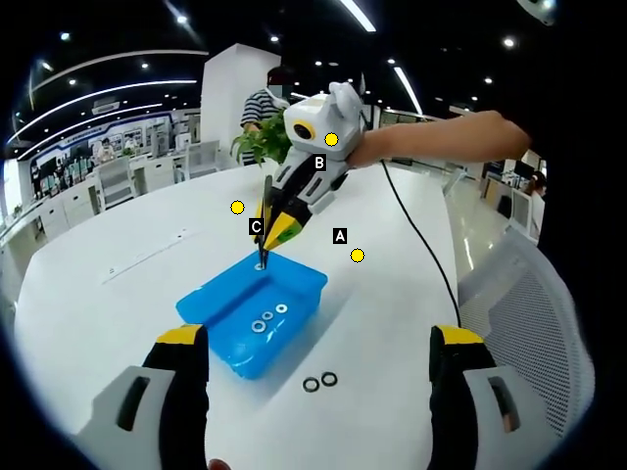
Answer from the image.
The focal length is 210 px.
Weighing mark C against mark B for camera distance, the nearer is mark B.
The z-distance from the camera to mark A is 41.6 cm.
